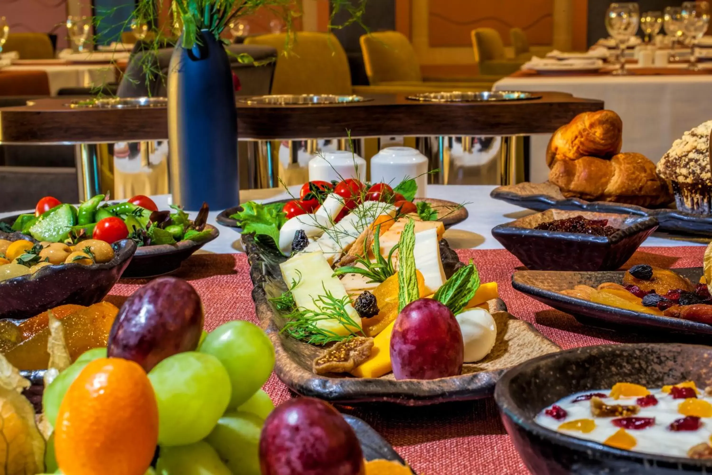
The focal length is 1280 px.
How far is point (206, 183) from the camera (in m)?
1.344
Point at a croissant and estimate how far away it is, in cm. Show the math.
Location: (611, 180)
Edges: (549, 173), (668, 186)
Size in pixels = √((668 − 549)² + (186 − 173)²) = 120 px
Actual size ≈ 12.5 cm
Depth = focal length × actual size / size in pixels = 1280 × 12.5 / 120 = 133.3 cm
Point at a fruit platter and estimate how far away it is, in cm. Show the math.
Location: (377, 307)
Edges: (245, 247), (557, 349)
Size in pixels = √((557 − 245)² + (349 − 247)²) = 328 px
Actual size ≈ 21.5 cm
Depth = focal length × actual size / size in pixels = 1280 × 21.5 / 328 = 83.9 cm
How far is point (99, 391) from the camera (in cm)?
54.5
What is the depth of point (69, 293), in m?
0.920
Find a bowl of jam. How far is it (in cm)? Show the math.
Location: (574, 239)
Edges: (495, 238), (657, 226)
Size in pixels = √((657 − 495)² + (238 − 226)²) = 162 px
Actual size ≈ 13.6 cm
Depth = focal length × actual size / size in pixels = 1280 × 13.6 / 162 = 107.5 cm
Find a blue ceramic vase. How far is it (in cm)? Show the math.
Location: (203, 125)
Edges: (199, 33), (211, 208)
Size in pixels = √((211 − 199)² + (208 − 33)²) = 175 px
Actual size ≈ 18.1 cm
Depth = focal length × actual size / size in pixels = 1280 × 18.1 / 175 = 132.4 cm
